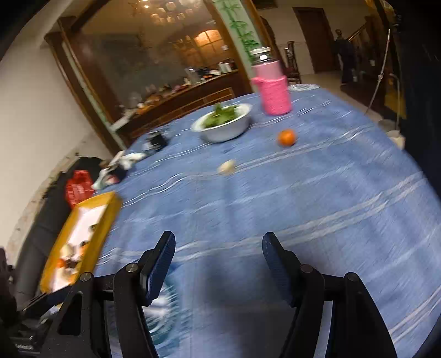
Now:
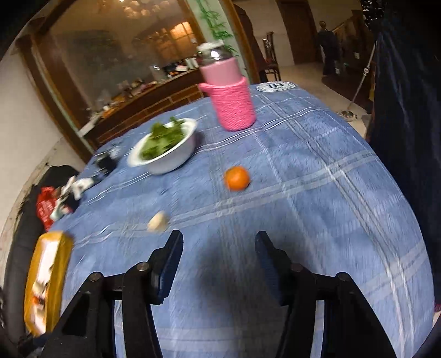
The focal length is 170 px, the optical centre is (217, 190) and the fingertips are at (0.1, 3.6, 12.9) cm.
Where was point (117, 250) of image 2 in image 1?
[186, 193]
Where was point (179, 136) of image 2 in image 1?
[236, 115]
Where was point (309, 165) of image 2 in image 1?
[335, 131]
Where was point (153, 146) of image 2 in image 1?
[214, 121]
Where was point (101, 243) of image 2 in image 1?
[163, 192]
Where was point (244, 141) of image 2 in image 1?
[285, 121]
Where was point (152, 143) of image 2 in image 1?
[211, 119]
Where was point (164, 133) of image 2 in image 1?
[222, 113]
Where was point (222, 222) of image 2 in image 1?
[280, 164]
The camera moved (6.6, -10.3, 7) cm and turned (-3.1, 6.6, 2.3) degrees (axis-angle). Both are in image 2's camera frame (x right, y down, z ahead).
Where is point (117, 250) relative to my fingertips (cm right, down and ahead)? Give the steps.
Same point in image 1: (186, 193)
Lens distortion: too large to triangulate
Estimated depth: about 22.4 cm
Right of the camera: about -16.0 cm
Down from the camera: about 9.6 cm
Offset = (right, down, depth) - fingertips = (-16.0, 9.6, 22.4) - (0.1, 3.6, 12.9) = (-16.1, 6.0, 9.5) cm
Between the fingers? no
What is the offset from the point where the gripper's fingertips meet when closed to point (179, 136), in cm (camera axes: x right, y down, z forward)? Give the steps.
Same point in image 1: (236, 115)
Lens distortion: too large to triangulate
Estimated depth: about 31.2 cm
Right of the camera: about -7.4 cm
Down from the camera: about -10.4 cm
Offset = (right, down, depth) - fingertips = (-7.4, -10.4, 31.2) - (0.1, 3.6, 12.9) = (-7.5, -14.0, 18.3) cm
Between the fingers? no
